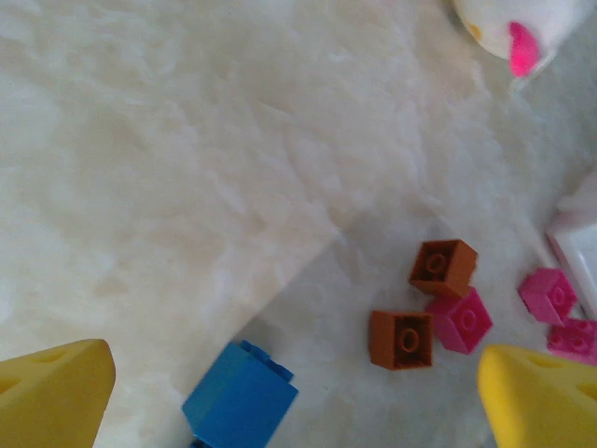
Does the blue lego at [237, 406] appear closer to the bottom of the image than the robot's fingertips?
yes
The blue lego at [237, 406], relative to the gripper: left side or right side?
left
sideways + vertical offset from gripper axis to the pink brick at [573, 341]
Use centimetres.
22.2 to the right, then 13.7 down
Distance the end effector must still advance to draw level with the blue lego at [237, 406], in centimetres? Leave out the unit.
3.7
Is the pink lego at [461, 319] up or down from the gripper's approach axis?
down
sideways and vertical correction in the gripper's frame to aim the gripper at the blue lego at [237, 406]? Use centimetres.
2.5 to the left, then 6.5 down
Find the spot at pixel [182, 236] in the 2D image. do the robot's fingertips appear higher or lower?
lower
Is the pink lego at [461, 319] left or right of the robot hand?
right
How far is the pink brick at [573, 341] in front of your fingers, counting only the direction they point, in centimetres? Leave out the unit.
15.3
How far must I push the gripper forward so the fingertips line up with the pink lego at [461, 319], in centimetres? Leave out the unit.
11.6
